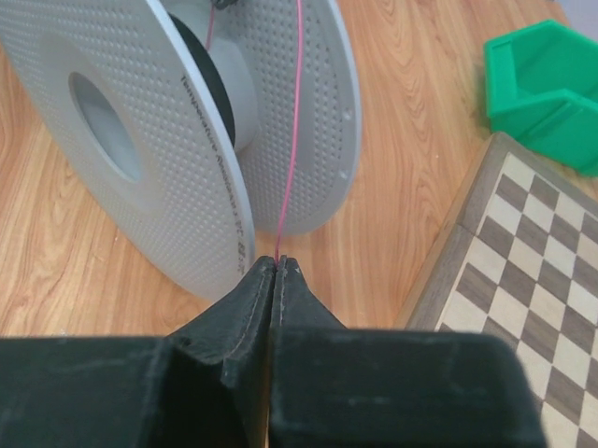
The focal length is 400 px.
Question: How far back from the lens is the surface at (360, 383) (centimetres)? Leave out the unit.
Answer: 3.1

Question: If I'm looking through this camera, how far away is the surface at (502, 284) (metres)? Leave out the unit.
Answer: 0.323

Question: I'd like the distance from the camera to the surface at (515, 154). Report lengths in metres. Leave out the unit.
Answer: 0.403

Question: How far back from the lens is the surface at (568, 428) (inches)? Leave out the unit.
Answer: 11.3

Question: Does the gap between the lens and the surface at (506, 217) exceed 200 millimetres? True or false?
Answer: True.

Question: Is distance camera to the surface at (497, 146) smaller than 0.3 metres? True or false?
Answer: False.

